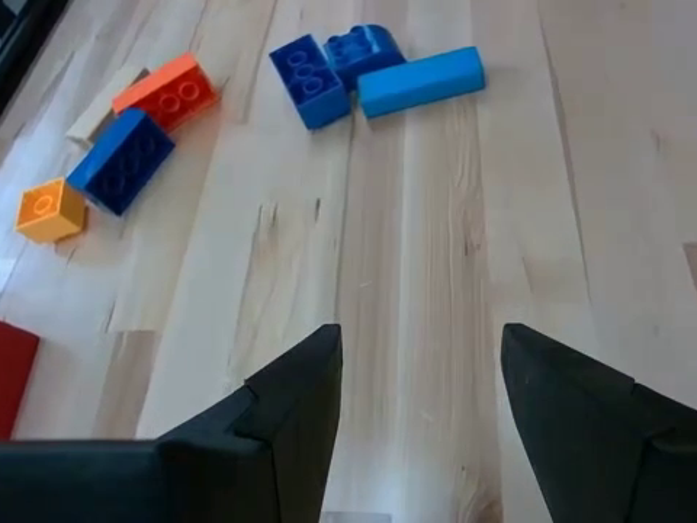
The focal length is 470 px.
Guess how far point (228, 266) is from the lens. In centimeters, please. 27.2
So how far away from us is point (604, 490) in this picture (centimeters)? 6.4
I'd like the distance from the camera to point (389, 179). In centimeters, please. 27.0
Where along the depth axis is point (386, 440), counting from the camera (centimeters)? 20.1
